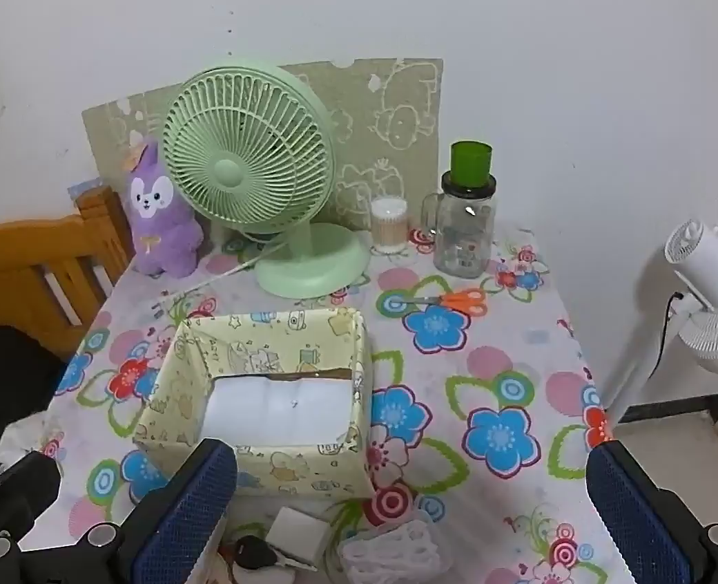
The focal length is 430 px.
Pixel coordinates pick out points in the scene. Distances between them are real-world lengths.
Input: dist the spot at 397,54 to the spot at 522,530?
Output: Approx. 599 mm
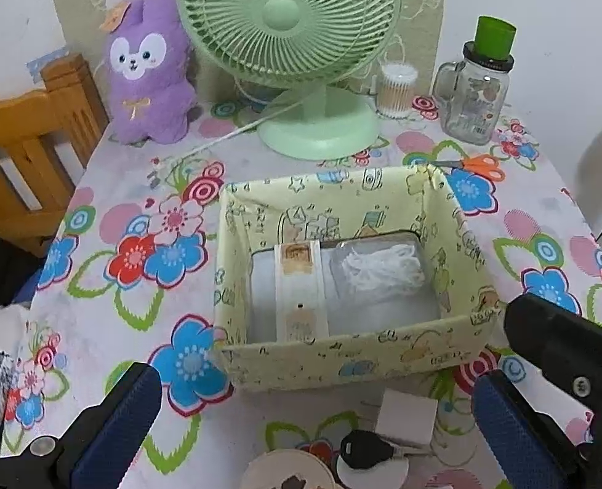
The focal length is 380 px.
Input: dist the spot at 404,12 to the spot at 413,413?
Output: Approx. 535 mm
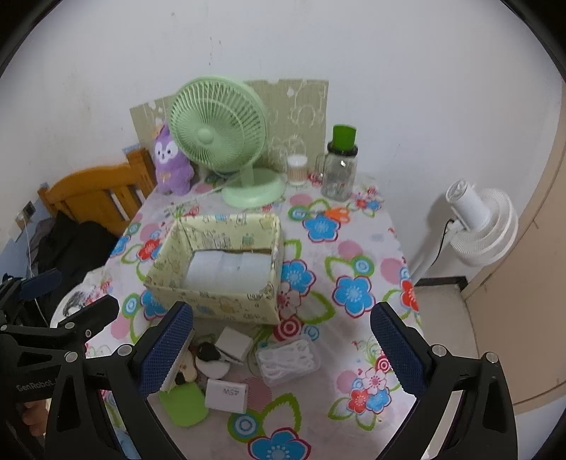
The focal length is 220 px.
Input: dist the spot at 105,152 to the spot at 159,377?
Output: Approx. 888 mm
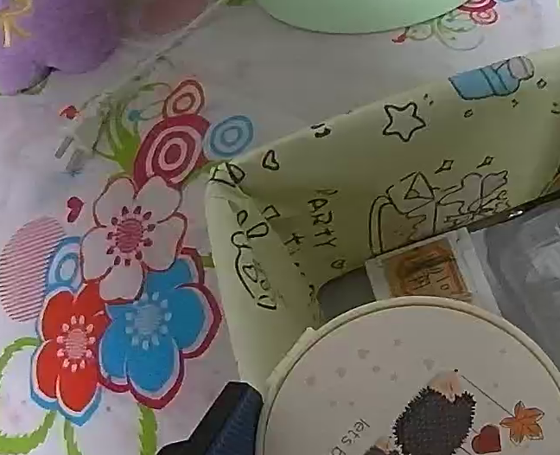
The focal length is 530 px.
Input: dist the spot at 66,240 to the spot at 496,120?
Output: Approx. 248 mm
